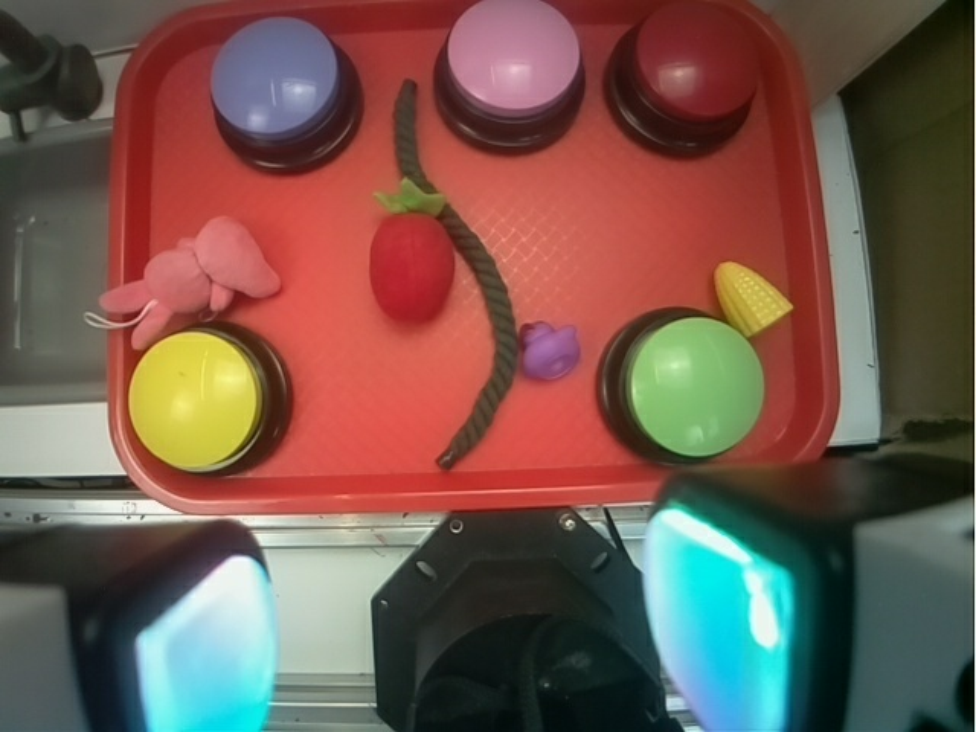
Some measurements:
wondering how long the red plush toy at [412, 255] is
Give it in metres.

My estimate is 0.072 metres.

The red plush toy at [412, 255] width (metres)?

It's about 0.043 metres across.

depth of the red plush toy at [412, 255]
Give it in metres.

Roughly 0.255 metres.

